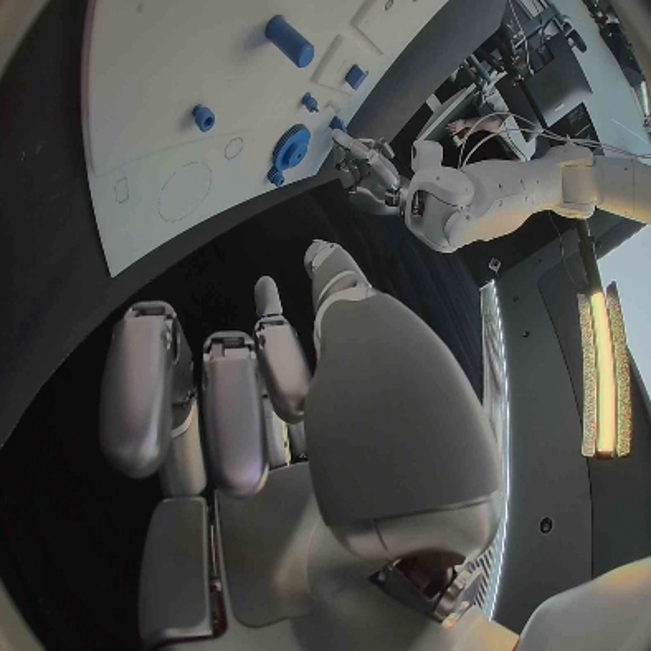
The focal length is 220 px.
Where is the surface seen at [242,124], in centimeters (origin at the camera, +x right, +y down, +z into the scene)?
(-7.9, -15.3, 17.1)

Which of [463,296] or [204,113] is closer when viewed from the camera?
[204,113]

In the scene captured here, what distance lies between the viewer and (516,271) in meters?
2.139

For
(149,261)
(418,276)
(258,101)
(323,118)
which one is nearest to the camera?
(258,101)

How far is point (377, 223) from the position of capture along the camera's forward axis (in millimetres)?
1250

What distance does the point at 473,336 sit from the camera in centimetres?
186.3

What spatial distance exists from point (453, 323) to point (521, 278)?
54.73 inches

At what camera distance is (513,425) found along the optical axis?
118.0cm

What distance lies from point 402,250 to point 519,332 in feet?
4.615

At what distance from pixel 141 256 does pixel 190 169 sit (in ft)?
0.307

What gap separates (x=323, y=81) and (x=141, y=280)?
286 mm

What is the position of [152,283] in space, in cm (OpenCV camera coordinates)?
(-23.5, -4.7, 24.9)

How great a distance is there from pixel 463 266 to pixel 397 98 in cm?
239.5

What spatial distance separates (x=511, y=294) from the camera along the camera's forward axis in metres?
1.997

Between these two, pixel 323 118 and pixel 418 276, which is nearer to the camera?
pixel 323 118

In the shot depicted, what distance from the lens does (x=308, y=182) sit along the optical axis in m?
0.443

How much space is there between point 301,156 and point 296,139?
0.104ft

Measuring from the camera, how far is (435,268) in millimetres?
1666

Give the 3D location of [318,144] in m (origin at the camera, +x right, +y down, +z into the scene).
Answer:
(-0.013, -0.243, 0.329)

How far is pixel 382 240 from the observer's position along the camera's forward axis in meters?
1.233

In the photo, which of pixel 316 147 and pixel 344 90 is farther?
pixel 316 147

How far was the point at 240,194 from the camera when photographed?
269 mm

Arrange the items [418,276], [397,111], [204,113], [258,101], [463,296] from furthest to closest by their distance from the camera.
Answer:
[463,296], [418,276], [397,111], [258,101], [204,113]
